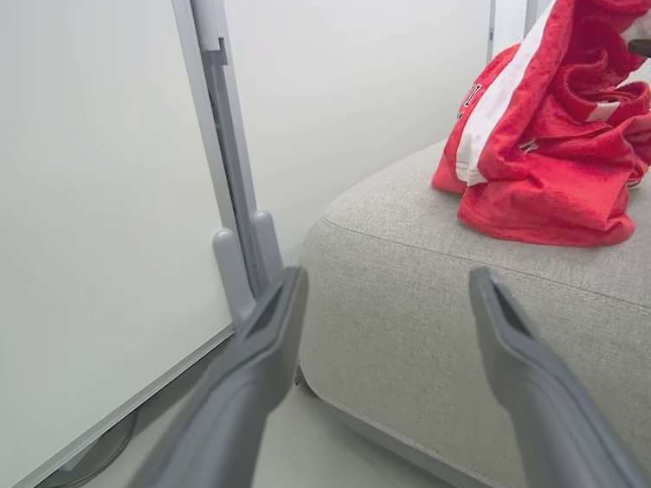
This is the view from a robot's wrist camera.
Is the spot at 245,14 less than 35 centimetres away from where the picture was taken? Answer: No.
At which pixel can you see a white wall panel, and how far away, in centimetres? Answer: 22,168, 47 centimetres
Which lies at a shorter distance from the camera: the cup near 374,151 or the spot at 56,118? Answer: Cup not found.
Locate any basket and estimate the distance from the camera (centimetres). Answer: No basket visible.
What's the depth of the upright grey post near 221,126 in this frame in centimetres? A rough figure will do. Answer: 65 centimetres.
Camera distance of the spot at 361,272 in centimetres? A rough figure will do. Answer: 40 centimetres.
